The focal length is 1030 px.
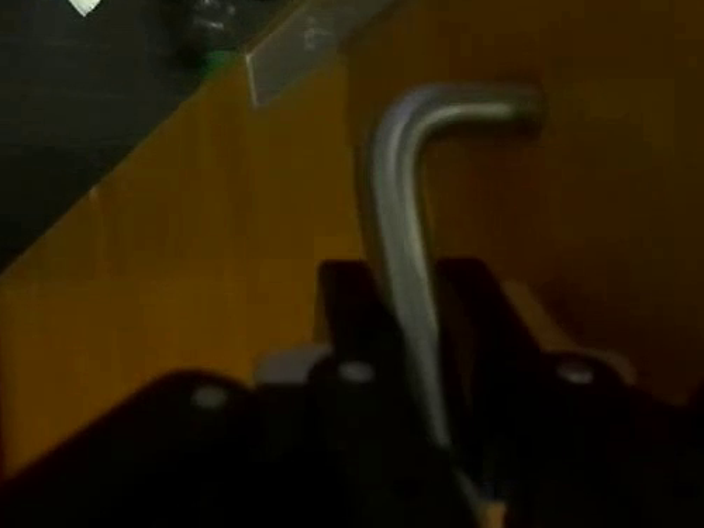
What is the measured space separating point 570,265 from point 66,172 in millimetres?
767

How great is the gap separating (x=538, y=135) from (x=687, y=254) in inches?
1.30

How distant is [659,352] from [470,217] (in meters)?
0.043

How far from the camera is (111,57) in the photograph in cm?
92.3

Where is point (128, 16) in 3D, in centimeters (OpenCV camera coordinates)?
(-20.9, -23.3, 94.1)

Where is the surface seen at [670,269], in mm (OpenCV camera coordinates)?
(43, 1, 149)

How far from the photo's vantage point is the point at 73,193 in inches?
34.41

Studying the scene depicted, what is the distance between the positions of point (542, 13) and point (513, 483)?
2.94 inches

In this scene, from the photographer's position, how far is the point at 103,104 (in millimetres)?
907

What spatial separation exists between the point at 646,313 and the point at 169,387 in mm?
71

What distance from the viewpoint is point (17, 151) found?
2.784 ft

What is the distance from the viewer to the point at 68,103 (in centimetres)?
88.6

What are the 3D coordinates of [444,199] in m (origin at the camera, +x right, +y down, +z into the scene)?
(0.016, -0.012, 0.186)

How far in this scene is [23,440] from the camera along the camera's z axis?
0.463 meters

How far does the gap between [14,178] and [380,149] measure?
743 millimetres

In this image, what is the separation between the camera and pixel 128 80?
0.928m

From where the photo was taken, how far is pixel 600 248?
158 mm

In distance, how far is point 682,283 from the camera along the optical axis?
147 millimetres
